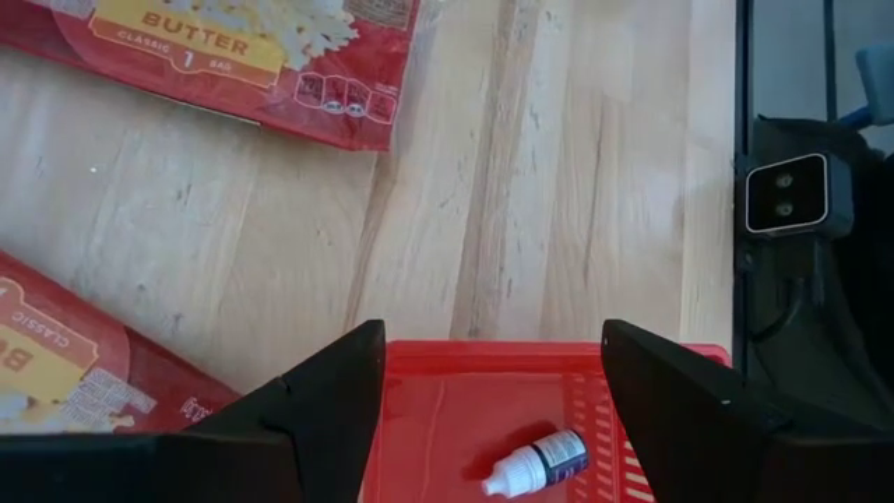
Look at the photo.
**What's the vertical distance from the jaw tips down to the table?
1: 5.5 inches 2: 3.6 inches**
2

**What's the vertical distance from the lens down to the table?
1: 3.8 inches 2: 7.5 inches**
2

